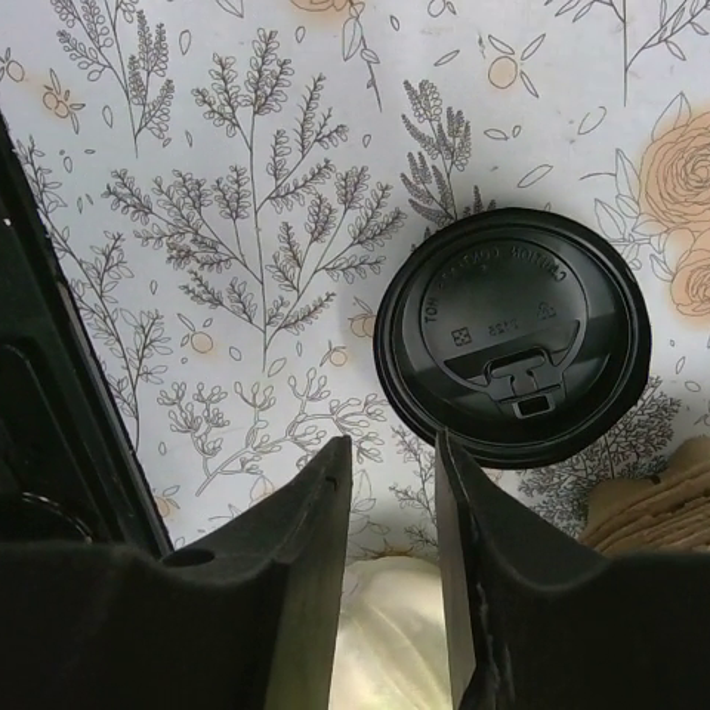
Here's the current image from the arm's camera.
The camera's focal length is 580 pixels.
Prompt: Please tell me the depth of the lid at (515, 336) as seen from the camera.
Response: 20.9 cm

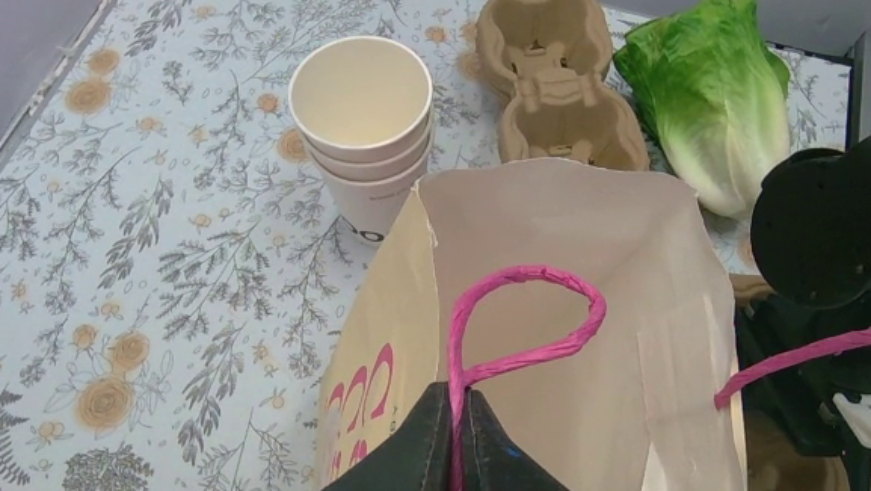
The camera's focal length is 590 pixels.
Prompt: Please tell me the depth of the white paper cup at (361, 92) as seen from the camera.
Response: 38.1 cm

